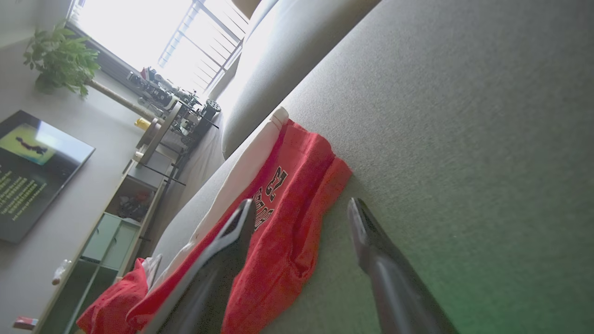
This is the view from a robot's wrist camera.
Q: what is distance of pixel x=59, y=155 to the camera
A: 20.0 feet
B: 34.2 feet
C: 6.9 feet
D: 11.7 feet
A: C: 6.9 feet
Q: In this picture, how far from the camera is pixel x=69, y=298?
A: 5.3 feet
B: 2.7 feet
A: A: 5.3 feet
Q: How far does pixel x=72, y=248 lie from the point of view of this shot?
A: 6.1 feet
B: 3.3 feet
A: A: 6.1 feet
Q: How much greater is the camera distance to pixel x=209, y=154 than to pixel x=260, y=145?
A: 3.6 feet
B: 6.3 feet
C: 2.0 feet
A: B: 6.3 feet
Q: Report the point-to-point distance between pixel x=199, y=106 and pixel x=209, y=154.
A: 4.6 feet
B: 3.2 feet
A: B: 3.2 feet
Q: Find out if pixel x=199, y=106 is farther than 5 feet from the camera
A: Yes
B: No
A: A: Yes
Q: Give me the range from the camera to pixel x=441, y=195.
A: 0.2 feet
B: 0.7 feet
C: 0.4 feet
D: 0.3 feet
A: C: 0.4 feet
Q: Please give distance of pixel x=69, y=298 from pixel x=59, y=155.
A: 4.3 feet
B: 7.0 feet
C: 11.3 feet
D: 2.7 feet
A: A: 4.3 feet
